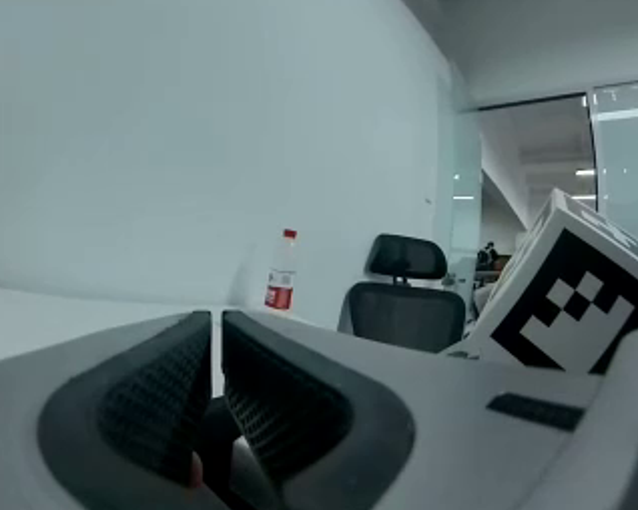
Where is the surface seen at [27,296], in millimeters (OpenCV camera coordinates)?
(-504, 115, 396)

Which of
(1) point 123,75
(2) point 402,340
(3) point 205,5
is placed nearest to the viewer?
(1) point 123,75

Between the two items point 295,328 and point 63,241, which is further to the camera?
point 63,241

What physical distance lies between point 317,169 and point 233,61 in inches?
17.76

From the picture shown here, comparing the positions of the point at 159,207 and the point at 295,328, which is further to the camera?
the point at 159,207

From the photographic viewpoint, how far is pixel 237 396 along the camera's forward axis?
0.107 m

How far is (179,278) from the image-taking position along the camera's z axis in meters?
0.682

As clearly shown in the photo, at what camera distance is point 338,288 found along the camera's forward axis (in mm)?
1200

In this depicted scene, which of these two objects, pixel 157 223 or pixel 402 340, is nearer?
pixel 157 223

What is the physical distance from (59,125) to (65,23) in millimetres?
233

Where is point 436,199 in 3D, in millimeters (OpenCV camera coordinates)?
(717, -304, 1882)

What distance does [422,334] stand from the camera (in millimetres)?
1393

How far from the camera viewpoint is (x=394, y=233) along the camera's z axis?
1496 millimetres

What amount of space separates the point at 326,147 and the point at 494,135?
342.2 centimetres

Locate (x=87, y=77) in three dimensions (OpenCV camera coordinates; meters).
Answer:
(-0.453, -0.344, 0.412)

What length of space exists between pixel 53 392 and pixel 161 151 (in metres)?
0.655

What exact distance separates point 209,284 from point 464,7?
3312 millimetres

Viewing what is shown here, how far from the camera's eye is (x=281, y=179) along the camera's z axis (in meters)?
0.881

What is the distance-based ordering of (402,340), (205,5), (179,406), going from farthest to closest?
1. (402,340)
2. (205,5)
3. (179,406)

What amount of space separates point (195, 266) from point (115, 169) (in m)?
0.306

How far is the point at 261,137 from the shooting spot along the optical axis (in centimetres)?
79.5

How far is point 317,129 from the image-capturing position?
0.974 meters

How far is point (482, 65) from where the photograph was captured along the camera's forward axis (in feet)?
7.689
